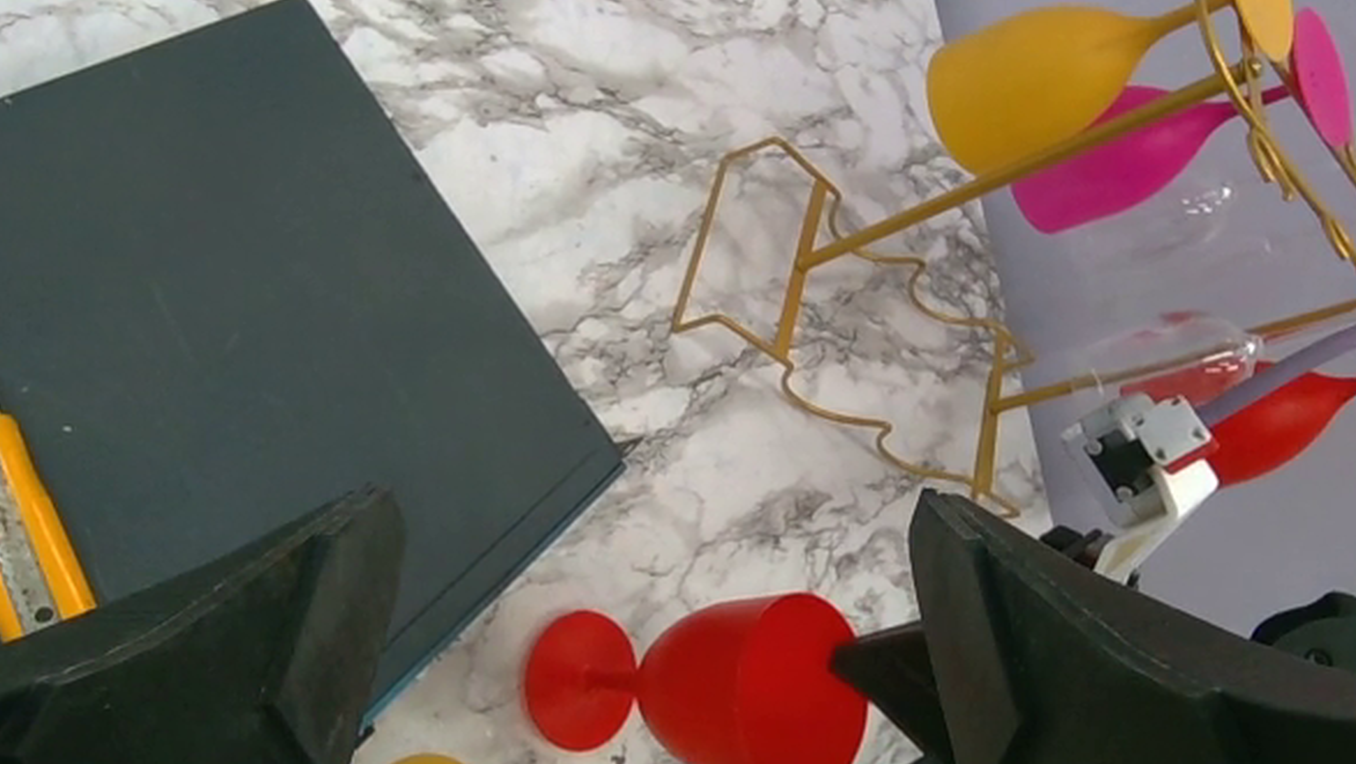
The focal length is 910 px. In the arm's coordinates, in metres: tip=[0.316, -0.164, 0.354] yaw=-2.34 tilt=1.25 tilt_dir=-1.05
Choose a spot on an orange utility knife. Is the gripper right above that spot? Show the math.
Orange utility knife: at (21, 561)
Going straight down, the gripper lands at: (200, 602)
Gap right in the picture ≈ -0.071 m
Gap up in the picture ≈ 0.010 m
Picture right, in the arm's axes = (cos(yaw), sin(yaw)) = (cos(-2.34), sin(-2.34)) = (-0.696, -0.718)
Picture up, in the arm's axes = (-sin(yaw), cos(yaw)) = (0.718, -0.696)
Move = gap right * picture right + gap up * picture up = -0.071 * (-0.696, -0.718) + 0.010 * (0.718, -0.696) = (0.057, 0.044) m
Goal = tip + move = (0.316, -0.164) + (0.057, 0.044) = (0.373, -0.120) m
Distance to move = sqrt(0.057^2 + 0.044^2) = 0.072 m
Lined up (within 0.02 m)? 0.072 >= 0.02, so no
